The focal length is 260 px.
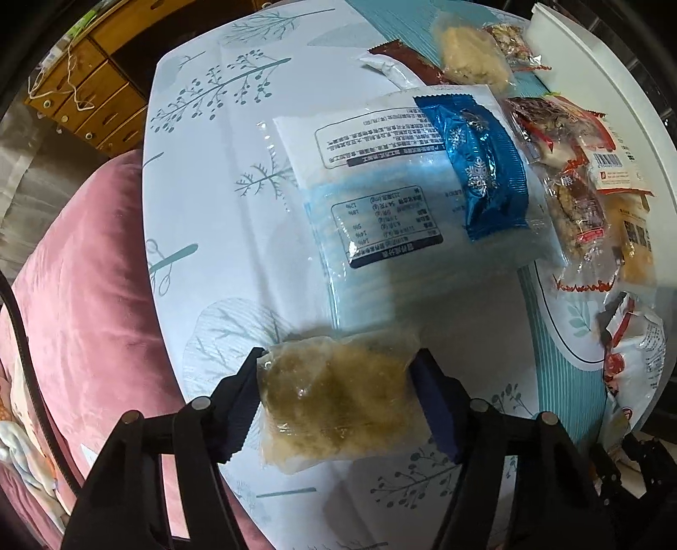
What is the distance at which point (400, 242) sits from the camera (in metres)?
0.103

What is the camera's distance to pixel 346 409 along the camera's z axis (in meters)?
0.095

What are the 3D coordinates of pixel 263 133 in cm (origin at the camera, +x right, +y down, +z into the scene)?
(-3.6, -7.5, 10.8)

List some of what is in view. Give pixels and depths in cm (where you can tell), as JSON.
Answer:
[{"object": "blue sachet", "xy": [488, 173], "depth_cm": 9.9}, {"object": "pink bedding", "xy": [85, 275]}]

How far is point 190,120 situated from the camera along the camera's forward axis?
111 mm

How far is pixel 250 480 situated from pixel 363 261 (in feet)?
0.389

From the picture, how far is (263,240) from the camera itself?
10.4cm

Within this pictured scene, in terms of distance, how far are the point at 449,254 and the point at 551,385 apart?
0.313 feet

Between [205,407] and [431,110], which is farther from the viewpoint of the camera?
[431,110]

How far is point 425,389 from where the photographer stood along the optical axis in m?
0.087

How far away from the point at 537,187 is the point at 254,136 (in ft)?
0.489

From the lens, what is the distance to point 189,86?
0.114 meters

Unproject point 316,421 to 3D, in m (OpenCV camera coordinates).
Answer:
(-0.008, 0.054, 0.095)

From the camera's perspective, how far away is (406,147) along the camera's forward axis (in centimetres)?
10.5

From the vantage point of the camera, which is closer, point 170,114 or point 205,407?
point 205,407

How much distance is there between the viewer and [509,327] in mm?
102
